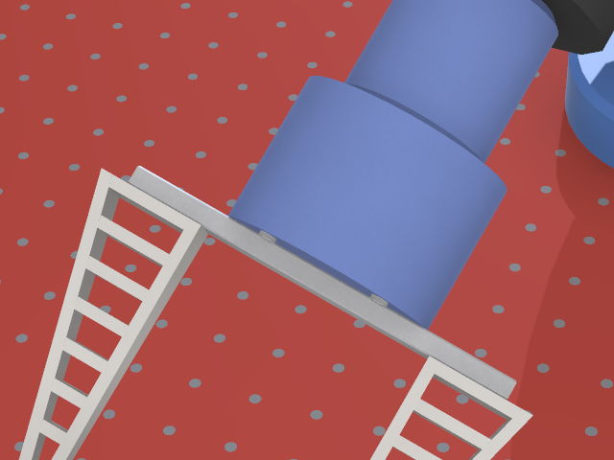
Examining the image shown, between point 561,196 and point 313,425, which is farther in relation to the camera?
point 561,196

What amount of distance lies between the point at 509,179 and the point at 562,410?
14.2cm

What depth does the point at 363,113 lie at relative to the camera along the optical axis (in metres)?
0.462

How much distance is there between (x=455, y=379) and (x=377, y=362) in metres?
0.269

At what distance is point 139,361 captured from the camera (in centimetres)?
74.6

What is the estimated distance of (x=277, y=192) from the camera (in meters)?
0.466

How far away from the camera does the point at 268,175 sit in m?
0.472

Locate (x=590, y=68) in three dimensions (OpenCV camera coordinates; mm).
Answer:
(132, -75, 823)

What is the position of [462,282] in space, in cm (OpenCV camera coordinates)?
(6.8, 2.3, 77.4)

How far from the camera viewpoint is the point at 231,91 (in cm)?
87.6

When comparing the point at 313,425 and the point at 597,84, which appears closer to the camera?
the point at 313,425

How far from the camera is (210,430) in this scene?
71.7cm

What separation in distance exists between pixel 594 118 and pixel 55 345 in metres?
0.397

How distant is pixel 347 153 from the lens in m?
0.461

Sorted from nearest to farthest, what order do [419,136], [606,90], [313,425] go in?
[419,136]
[313,425]
[606,90]

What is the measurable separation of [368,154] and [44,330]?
0.335 m

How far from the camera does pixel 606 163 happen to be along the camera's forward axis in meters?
0.821

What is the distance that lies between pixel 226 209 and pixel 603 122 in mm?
177

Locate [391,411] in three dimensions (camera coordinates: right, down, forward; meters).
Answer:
(0.035, 0.074, 0.721)

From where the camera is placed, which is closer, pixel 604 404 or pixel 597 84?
pixel 604 404

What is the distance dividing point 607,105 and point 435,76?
0.351m

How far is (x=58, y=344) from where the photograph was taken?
0.481m

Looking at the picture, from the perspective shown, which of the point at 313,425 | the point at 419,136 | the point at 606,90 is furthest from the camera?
the point at 606,90
